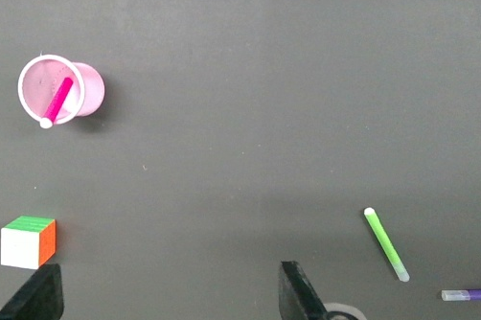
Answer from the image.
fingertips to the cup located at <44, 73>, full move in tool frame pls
8.0 inches to the left, 5.3 inches up, 14.6 inches forward

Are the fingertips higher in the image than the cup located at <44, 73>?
nope

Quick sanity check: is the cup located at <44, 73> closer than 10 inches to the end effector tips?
nope

